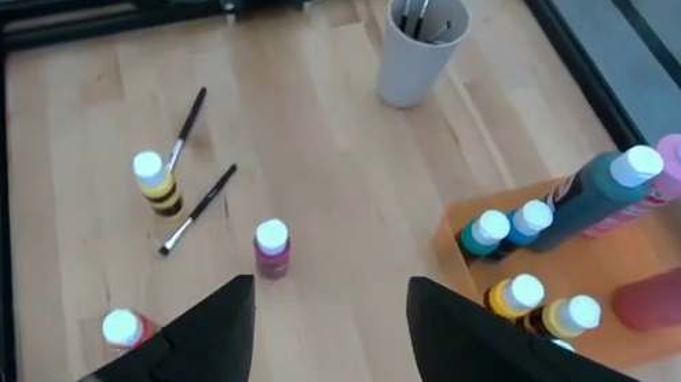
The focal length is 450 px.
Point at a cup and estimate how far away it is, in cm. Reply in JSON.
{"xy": [413, 57], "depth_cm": 46.1}
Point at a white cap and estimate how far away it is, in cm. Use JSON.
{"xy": [636, 165], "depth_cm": 34.8}
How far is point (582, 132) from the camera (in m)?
0.552
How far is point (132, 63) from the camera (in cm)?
57.6
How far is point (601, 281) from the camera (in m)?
0.479
